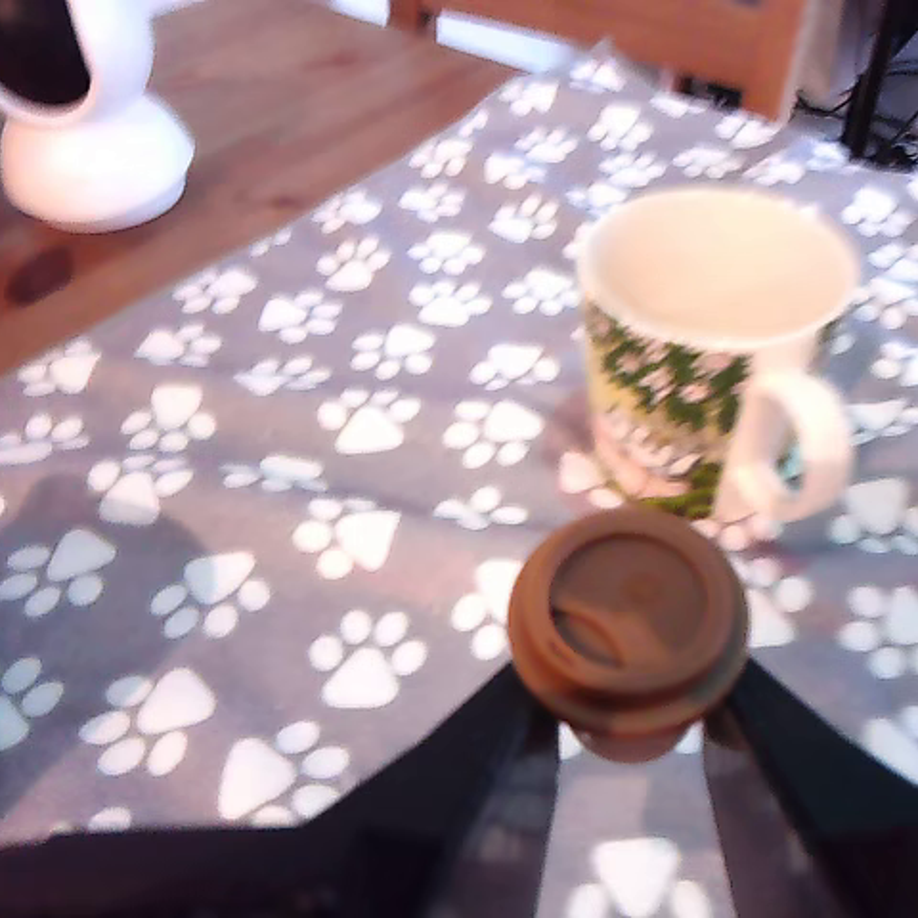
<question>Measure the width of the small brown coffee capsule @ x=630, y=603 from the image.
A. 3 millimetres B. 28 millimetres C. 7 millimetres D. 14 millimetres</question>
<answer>B</answer>
